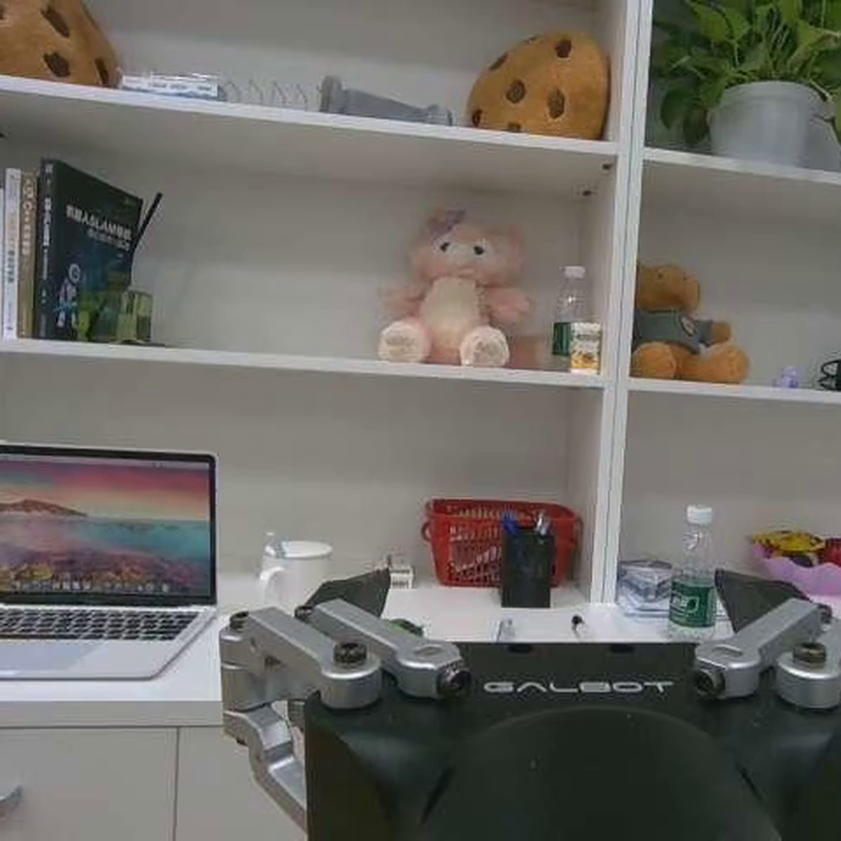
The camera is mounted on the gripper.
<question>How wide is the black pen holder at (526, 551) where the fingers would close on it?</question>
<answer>7 centimetres</answer>
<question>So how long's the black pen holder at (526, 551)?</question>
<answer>11 centimetres</answer>
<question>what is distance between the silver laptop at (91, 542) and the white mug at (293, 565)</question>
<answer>26 centimetres</answer>
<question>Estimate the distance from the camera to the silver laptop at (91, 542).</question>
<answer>85 centimetres</answer>
